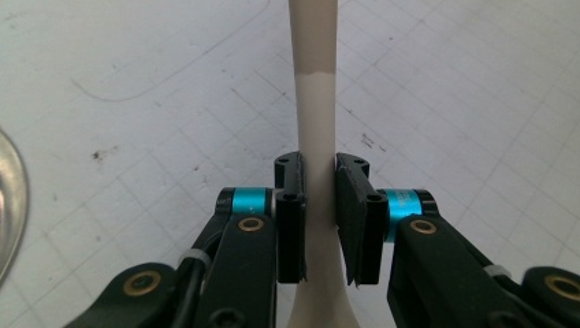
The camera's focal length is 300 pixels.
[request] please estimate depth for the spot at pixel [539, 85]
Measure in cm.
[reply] Estimated at 19.5 cm.
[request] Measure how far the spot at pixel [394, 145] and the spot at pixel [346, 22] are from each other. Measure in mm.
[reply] My estimate is 96 mm.
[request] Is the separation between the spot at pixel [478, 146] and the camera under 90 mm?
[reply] no
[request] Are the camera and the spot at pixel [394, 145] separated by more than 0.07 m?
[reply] yes
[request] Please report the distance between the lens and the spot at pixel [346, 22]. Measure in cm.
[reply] It's 20.4 cm away.
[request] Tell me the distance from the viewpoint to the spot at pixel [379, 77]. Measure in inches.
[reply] The spot at pixel [379, 77] sits about 7.4 in away.
